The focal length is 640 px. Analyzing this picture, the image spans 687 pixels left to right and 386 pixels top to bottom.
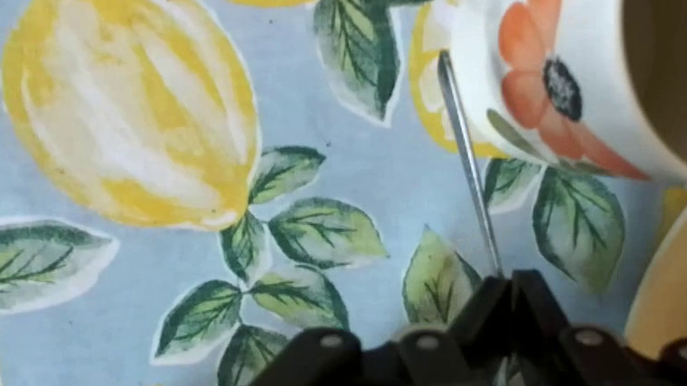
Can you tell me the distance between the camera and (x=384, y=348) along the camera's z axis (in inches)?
4.72

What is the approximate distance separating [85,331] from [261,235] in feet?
0.208

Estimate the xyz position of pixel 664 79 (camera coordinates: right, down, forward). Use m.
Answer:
(0.110, -0.039, 0.214)

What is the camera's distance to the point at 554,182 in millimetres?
236

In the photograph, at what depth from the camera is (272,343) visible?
0.729 feet

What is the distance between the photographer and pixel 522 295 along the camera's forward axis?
15.1cm

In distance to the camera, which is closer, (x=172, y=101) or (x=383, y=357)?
(x=383, y=357)

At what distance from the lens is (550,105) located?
156 mm

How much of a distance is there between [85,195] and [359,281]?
93 mm

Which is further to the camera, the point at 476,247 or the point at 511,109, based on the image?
the point at 476,247

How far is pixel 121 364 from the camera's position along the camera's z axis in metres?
0.214

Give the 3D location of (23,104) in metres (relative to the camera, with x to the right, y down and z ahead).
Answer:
(-0.094, -0.026, 0.200)

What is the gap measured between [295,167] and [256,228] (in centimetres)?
2.4

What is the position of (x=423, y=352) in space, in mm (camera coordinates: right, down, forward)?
(15, 30, 119)

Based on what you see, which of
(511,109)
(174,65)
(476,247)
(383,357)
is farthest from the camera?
(476,247)

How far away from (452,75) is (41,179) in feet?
0.443

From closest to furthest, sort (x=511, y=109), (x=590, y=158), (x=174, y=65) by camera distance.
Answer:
(x=590, y=158)
(x=511, y=109)
(x=174, y=65)

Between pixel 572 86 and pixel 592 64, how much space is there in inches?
0.42

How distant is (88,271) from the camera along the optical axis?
20.9 cm

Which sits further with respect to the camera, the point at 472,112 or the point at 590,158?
the point at 472,112

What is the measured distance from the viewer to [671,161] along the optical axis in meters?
0.131

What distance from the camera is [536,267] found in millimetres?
238
